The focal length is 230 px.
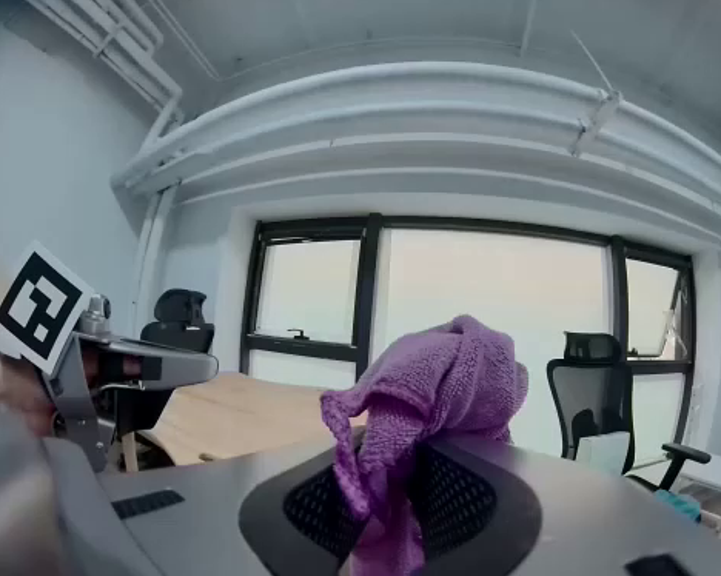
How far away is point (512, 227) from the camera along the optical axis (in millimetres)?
1189

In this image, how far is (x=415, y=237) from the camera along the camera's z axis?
1.400 metres

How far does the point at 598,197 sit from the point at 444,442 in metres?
1.480

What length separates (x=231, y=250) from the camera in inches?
57.60

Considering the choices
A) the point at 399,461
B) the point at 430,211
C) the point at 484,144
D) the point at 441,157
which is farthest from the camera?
the point at 430,211

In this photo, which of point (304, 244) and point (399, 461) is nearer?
point (399, 461)

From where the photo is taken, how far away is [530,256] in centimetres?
116.9

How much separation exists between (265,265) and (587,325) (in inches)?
85.84

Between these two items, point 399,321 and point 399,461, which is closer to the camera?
point 399,461

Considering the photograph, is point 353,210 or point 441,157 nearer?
point 441,157

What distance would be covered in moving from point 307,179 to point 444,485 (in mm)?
1441

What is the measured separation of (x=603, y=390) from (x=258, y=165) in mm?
2121

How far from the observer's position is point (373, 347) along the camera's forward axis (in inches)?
53.80

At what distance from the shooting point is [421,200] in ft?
3.856

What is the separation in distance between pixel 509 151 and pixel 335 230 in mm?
1085

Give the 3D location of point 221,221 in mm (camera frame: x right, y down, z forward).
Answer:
(-915, -444, 1446)

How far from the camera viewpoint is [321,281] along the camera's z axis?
1.534 metres

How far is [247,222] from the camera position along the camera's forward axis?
156.5 centimetres

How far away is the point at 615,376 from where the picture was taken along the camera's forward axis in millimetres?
596

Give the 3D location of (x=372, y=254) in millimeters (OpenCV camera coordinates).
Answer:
(65, -194, 1361)

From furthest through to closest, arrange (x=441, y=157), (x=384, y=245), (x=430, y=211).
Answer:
1. (x=384, y=245)
2. (x=430, y=211)
3. (x=441, y=157)

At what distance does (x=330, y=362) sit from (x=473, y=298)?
95.2cm

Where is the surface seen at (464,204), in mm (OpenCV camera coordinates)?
(532, -455, 1121)
